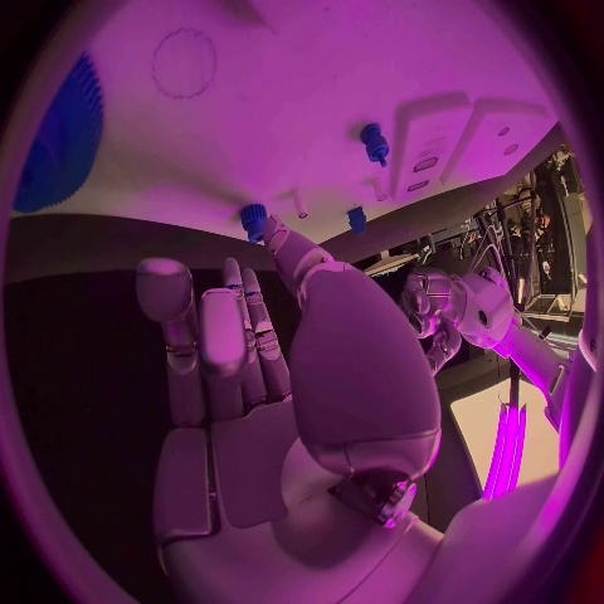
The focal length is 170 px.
**Determine the additional camera distance of the surface at (287, 194) over the surface at (237, 194). In m, please.**
0.021

**The surface at (253, 145) vs the surface at (320, 209): is the first one farther from the camera? (Y/N)**
N.

**Tell which is farther away: the surface at (271, 170) or the surface at (354, 237).**
surface at (354, 237)

